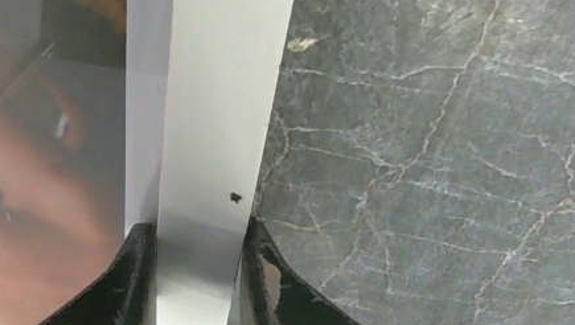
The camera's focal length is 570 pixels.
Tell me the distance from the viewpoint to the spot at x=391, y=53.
about 12.0 centimeters
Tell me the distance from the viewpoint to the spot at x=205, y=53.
about 10.6 centimeters
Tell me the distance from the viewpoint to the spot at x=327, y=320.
about 8.6 centimeters
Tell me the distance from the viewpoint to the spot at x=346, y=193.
about 14.3 centimeters
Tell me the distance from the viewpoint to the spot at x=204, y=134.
about 11.5 centimeters
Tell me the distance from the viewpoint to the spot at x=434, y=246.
about 15.1 centimeters
